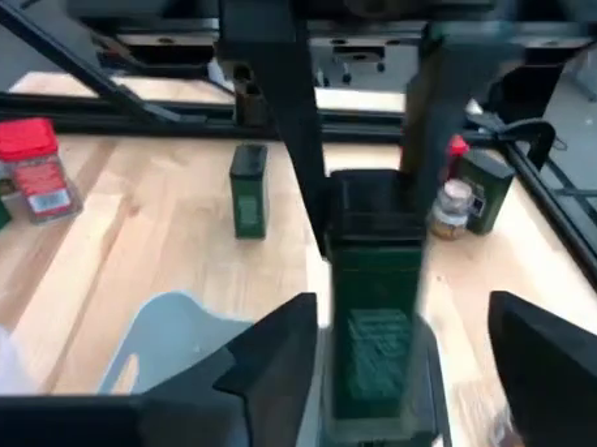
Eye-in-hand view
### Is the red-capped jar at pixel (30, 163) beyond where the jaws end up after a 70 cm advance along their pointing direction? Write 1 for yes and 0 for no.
0

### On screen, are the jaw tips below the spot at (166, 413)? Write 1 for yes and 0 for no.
0

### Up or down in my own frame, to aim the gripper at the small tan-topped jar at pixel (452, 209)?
down

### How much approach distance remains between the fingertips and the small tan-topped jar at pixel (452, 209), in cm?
33.5

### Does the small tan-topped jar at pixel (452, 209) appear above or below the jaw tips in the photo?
above

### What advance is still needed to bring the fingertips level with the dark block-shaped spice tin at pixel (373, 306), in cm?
2.0

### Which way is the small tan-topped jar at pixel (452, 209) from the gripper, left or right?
right

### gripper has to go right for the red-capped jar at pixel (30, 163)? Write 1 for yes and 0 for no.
0

